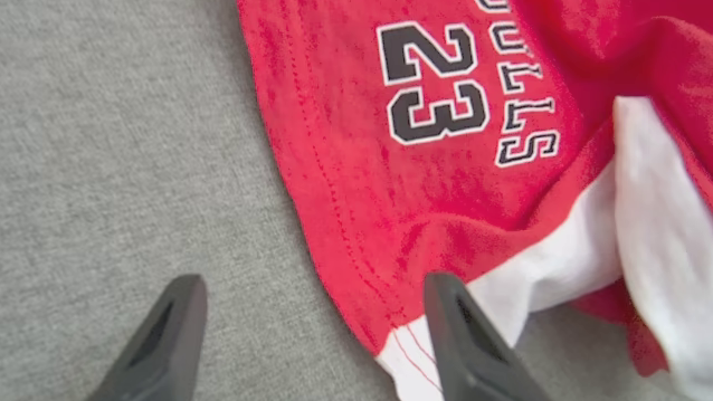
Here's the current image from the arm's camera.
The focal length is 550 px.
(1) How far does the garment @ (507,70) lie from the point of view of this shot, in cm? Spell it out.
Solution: eighteen centimetres
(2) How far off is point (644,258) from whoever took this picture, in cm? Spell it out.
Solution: sixteen centimetres
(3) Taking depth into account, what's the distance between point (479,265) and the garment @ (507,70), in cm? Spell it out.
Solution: six centimetres
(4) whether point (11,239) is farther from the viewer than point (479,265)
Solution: no
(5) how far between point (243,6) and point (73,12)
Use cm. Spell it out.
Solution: five centimetres
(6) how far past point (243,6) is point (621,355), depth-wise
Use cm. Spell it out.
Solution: five centimetres
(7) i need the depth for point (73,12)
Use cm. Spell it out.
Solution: sixteen centimetres
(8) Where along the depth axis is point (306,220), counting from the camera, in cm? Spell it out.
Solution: sixteen centimetres
